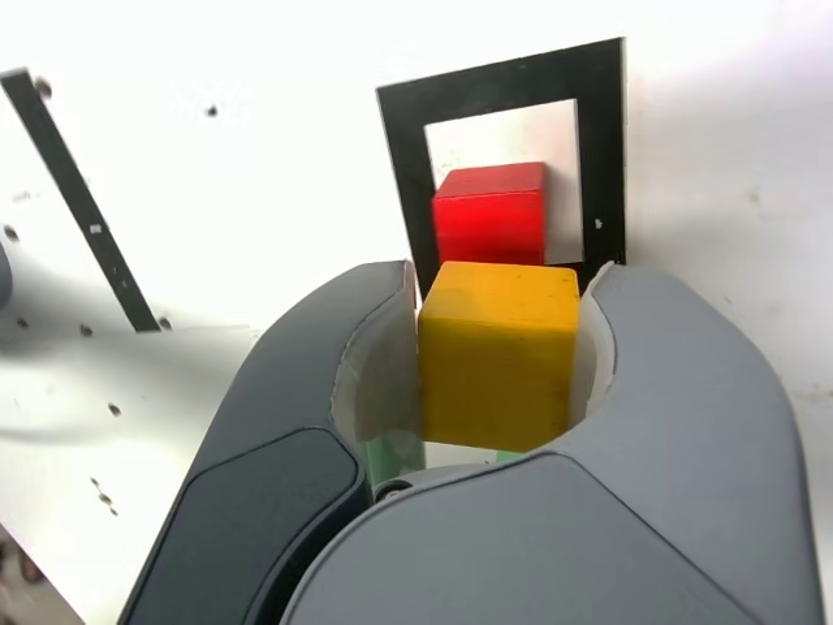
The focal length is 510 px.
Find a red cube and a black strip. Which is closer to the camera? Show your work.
Red cube: pixel (490, 208), depth ≈ 18.8 cm
Black strip: pixel (33, 110), depth ≈ 25.5 cm
Compare the depths: 18.8 < 25.5
Closer: red cube
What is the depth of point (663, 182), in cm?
20.7
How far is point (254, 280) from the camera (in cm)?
27.7
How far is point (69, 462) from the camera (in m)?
0.411
